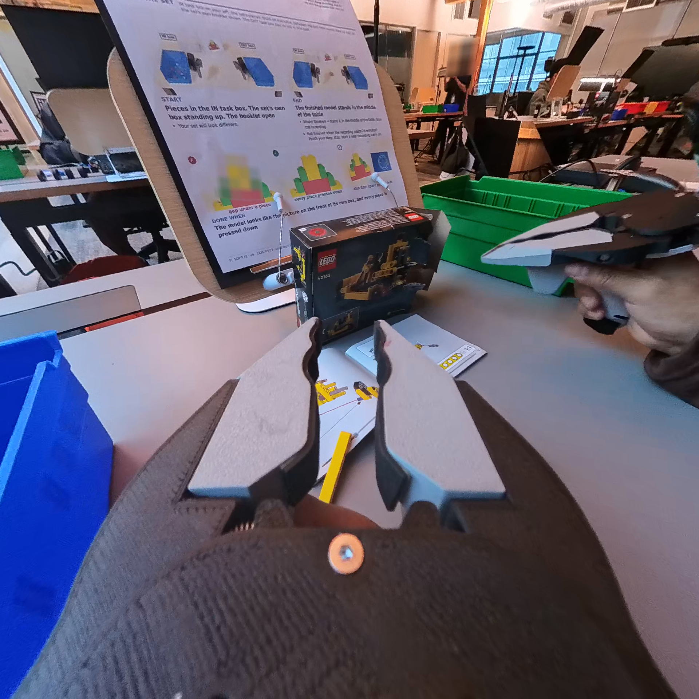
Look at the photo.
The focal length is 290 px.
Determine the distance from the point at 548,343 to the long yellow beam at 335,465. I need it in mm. 283 mm
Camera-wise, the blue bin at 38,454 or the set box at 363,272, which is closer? The blue bin
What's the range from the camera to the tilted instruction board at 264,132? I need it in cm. 30.6 cm
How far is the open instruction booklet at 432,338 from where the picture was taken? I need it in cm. 34.2 cm
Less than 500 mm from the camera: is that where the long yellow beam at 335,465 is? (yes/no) Yes
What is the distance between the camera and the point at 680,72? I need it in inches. 142.4 in
